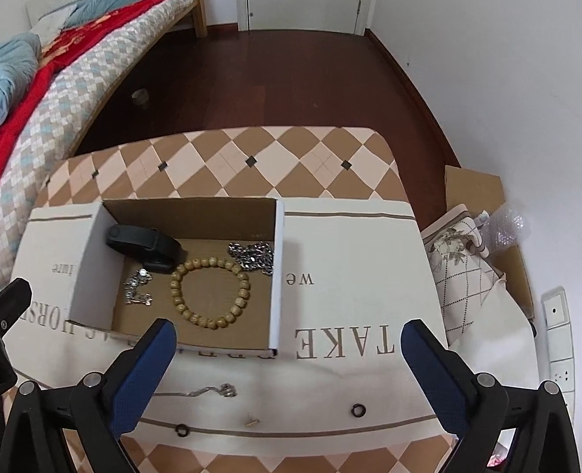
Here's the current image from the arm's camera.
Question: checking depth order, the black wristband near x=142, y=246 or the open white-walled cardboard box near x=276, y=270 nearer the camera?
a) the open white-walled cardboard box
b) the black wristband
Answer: a

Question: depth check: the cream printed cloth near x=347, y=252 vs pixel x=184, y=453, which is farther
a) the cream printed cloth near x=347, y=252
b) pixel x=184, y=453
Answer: a

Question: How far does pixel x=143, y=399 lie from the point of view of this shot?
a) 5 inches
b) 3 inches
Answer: b

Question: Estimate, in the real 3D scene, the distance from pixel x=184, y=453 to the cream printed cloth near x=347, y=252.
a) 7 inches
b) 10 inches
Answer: b

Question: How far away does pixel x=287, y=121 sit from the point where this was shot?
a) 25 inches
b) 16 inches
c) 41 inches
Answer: c

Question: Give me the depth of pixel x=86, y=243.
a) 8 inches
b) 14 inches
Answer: a

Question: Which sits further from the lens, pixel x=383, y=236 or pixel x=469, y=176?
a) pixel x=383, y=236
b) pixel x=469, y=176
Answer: b

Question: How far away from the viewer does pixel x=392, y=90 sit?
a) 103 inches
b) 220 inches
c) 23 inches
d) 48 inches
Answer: d

